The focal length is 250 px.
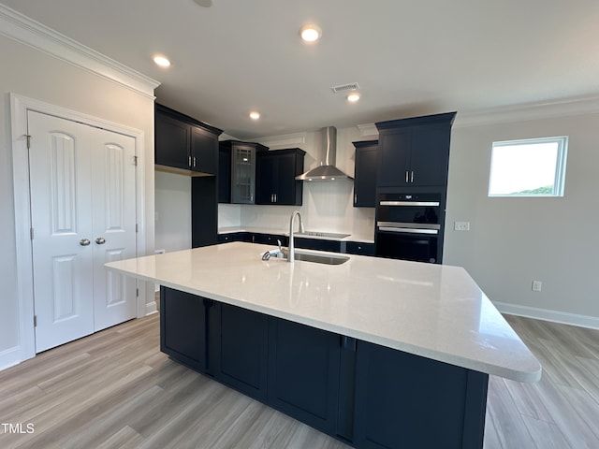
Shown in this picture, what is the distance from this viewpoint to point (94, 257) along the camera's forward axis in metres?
2.39

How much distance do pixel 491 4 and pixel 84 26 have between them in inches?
113

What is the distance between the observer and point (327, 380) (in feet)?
4.34

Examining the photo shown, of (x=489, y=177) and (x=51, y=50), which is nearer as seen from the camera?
(x=51, y=50)

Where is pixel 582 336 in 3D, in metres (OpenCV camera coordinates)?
(3.09, 1.22, 2.68)

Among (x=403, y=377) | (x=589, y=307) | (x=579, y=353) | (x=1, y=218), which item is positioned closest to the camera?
(x=403, y=377)

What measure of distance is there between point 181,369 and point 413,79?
3390 millimetres

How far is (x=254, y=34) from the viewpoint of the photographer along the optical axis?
74.4 inches

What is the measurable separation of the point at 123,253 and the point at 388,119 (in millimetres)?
3775

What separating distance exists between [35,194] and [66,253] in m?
0.56

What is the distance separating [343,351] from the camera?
1.27 meters

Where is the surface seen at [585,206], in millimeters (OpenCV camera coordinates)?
(3367, -215, 2895)

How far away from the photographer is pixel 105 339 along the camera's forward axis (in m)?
2.36

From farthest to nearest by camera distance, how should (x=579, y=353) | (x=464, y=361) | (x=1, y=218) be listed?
1. (x=579, y=353)
2. (x=1, y=218)
3. (x=464, y=361)

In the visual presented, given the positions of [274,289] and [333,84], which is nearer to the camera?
[274,289]

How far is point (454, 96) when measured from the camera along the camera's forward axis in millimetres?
2836

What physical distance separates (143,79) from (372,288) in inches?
119

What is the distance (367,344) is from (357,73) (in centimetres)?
239

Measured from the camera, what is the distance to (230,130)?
435cm

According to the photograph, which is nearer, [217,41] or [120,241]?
[217,41]

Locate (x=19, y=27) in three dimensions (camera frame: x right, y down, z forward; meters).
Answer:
(-2.07, -1.46, 1.82)

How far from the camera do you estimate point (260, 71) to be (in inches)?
94.9

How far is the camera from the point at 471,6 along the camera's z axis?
1567mm
